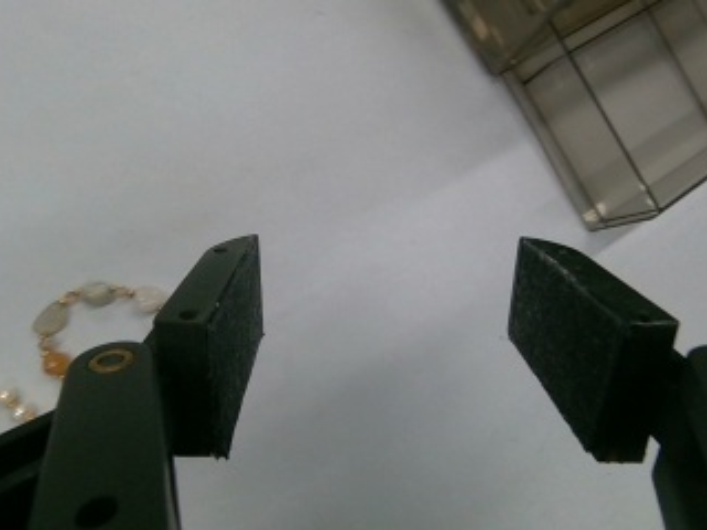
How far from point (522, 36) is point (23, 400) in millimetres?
207

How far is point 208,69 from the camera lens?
17.4 centimetres

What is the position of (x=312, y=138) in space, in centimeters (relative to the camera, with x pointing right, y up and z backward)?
(-1.5, 4.7, -17.8)

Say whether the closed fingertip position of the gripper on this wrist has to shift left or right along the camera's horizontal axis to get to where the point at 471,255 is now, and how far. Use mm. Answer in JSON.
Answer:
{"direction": "right", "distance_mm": 38}

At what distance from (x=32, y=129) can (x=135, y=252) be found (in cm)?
5.5

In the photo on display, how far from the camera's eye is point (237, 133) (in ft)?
0.568

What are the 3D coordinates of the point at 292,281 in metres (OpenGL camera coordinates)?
(-0.022, -0.006, -0.171)

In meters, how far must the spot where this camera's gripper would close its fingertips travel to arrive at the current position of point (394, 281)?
0.067

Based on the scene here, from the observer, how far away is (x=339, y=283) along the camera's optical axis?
0.572 feet

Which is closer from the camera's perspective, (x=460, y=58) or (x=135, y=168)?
(x=135, y=168)

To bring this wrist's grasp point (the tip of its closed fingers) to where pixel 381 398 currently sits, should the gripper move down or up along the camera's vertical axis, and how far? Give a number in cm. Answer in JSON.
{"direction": "down", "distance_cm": 4.6}

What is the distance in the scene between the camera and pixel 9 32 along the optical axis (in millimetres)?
163

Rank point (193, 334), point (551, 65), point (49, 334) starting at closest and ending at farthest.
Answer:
point (193, 334) < point (49, 334) < point (551, 65)

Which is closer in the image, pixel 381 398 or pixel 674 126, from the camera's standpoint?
pixel 381 398

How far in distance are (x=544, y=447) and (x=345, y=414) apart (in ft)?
0.253

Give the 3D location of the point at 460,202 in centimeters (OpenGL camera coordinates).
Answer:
(4.1, 2.4, -18.6)

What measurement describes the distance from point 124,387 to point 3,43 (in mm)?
164

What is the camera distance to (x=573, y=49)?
20.0cm

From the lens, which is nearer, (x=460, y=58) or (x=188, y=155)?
(x=188, y=155)

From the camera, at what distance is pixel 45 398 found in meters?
0.152

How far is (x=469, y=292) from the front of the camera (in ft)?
0.599

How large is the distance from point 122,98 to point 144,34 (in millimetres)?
26

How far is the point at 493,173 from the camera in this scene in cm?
19.0

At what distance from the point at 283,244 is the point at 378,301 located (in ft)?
0.132

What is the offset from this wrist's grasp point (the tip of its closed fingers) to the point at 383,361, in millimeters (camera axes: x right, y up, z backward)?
(4, -33, -62)

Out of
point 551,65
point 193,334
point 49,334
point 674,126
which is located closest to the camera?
point 193,334

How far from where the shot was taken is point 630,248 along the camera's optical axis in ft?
0.646
